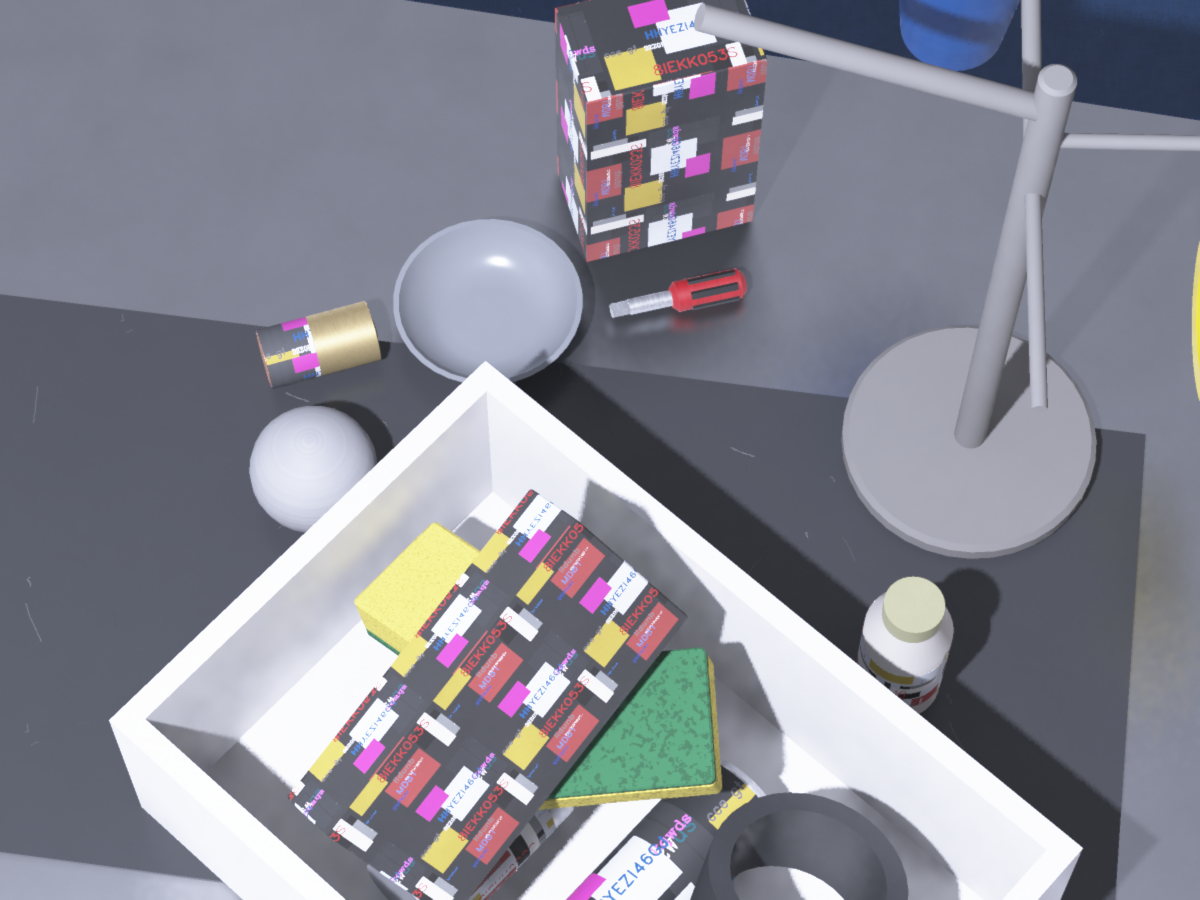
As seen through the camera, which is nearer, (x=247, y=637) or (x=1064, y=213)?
(x=247, y=637)

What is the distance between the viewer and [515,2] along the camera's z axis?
268.7 centimetres

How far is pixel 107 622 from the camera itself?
1628mm

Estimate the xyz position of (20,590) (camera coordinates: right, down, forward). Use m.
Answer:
(-0.304, 0.074, 1.636)

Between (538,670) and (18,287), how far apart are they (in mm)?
457

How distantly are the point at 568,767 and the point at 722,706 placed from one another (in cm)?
17.0

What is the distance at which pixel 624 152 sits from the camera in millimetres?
1635

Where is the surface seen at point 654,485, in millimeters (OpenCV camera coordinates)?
(29, 19, 1664)

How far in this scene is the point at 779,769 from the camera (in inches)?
62.60

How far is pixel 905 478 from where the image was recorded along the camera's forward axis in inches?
65.00

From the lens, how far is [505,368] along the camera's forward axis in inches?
66.45

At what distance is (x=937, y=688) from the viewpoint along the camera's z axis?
159.6cm

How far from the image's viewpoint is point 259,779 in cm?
158.6

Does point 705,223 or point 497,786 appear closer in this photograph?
point 497,786

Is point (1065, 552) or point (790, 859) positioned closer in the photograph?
point (790, 859)

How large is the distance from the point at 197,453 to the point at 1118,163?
1.772ft

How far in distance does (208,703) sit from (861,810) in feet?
1.094
